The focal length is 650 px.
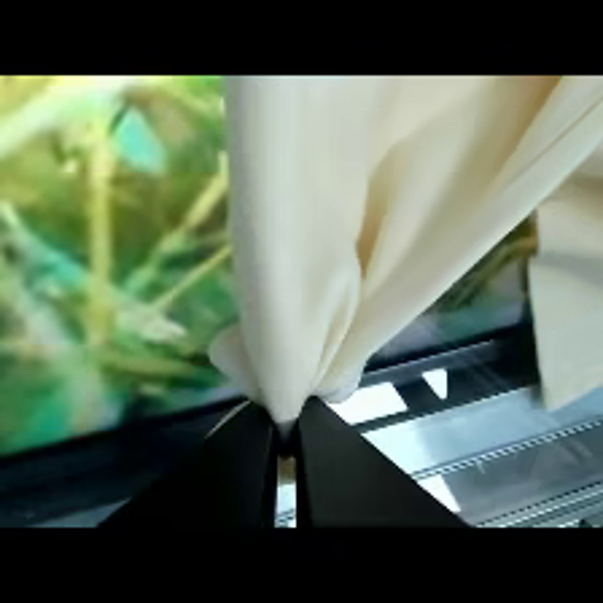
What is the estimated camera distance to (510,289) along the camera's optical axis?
1.033 feet

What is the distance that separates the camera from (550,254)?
302 millimetres

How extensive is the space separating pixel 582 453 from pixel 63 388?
287 mm

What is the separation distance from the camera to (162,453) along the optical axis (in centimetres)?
29.1

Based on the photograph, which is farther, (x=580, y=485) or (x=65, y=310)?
(x=580, y=485)

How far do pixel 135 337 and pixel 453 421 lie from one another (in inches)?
6.53

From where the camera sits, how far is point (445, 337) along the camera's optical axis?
31.8cm

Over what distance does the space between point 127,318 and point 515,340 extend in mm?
194

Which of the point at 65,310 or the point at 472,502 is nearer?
the point at 65,310

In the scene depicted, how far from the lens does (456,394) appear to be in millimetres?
328

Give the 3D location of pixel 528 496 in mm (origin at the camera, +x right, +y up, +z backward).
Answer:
(143, -107, -372)

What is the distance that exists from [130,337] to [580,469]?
0.272 metres

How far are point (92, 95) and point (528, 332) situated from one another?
0.772 ft

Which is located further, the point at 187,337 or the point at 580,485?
the point at 580,485

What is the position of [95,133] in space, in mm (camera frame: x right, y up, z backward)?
(-65, 63, -228)

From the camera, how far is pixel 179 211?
0.821 feet

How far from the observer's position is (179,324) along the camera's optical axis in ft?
0.895

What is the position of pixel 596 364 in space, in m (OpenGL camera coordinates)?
(0.163, -0.027, -0.334)

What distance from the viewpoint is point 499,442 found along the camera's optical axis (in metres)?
0.346

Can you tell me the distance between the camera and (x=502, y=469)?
14.02 inches

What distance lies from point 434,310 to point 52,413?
0.179 metres
